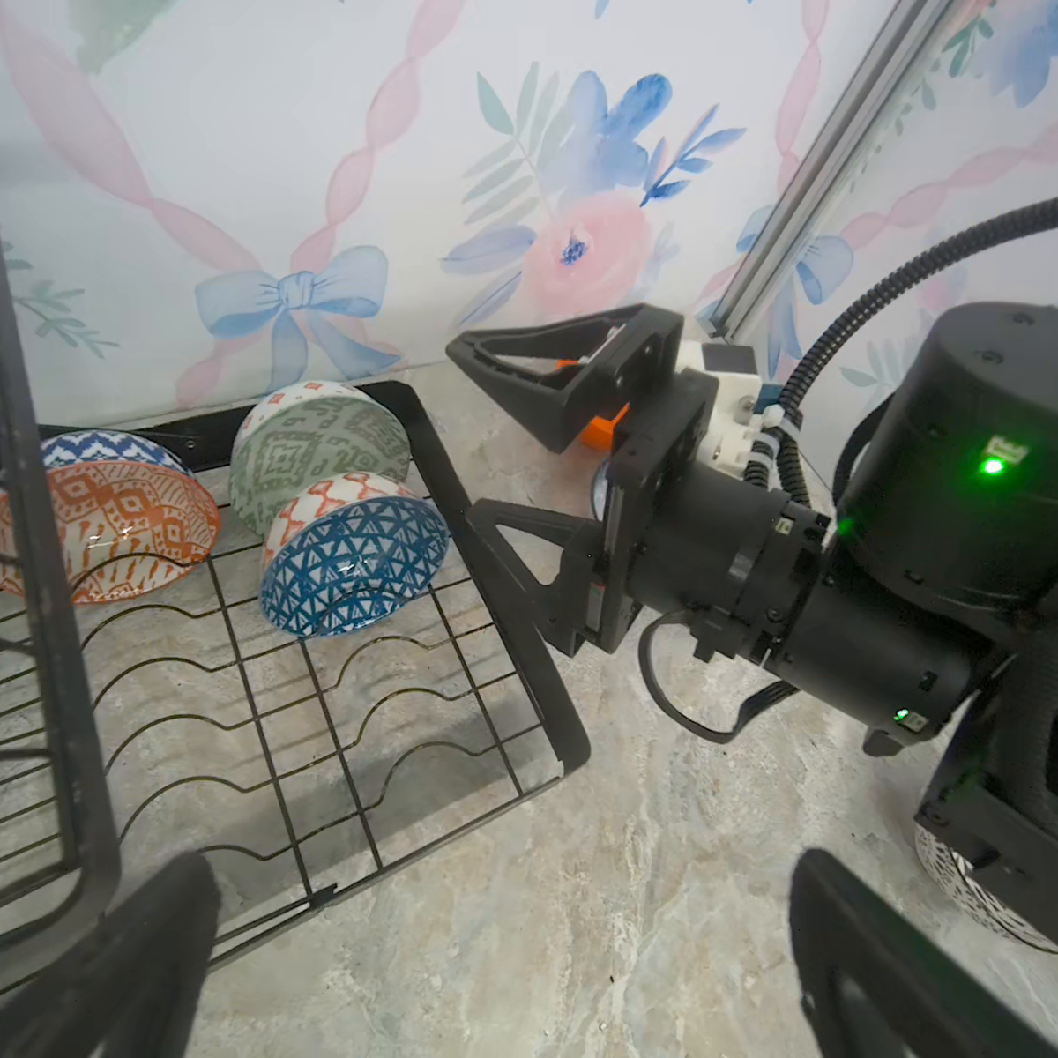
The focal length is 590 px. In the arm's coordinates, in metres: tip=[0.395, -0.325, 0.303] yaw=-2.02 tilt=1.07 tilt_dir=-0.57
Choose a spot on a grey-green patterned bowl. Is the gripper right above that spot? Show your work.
Grey-green patterned bowl: at (315, 431)
Spot straight below the gripper: (382, 945)
Error right in the picture ≈ -0.080 m
Error up in the picture ≈ 0.287 m
Picture right, in the arm's axes = (cos(yaw), sin(yaw)) = (cos(-2.02), sin(-2.02)) = (-0.434, -0.901)
Picture up, in the arm's axes = (-sin(yaw), cos(yaw)) = (0.901, -0.434)
Move = error right * picture right + error up * picture up = -0.080 * (-0.434, -0.901) + 0.287 * (0.901, -0.434) = (0.293, -0.052) m
Goal = tip + move = (0.395, -0.325) + (0.293, -0.052) = (0.688, -0.377) m
Distance to move = sqrt(0.293^2 + (-0.052)^2) = 0.298 m
Lined up (within 0.02 m)? 0.298 >= 0.02, so no
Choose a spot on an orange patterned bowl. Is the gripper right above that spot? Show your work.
Orange patterned bowl: at (138, 519)
Spot straight below the gripper: (382, 945)
Error right in the picture ≈ -0.181 m
Error up in the picture ≈ 0.218 m
Picture right, in the arm's axes = (cos(yaw), sin(yaw)) = (cos(-2.02), sin(-2.02)) = (-0.434, -0.901)
Picture up, in the arm's axes = (-sin(yaw), cos(yaw)) = (0.901, -0.434)
Move = error right * picture right + error up * picture up = -0.181 * (-0.434, -0.901) + 0.218 * (0.901, -0.434) = (0.275, 0.068) m
Goal = tip + move = (0.395, -0.325) + (0.275, 0.068) = (0.670, -0.257) m
Distance to move = sqrt(0.275^2 + 0.068^2) = 0.283 m
Lined up (within 0.02 m)? 0.283 >= 0.02, so no
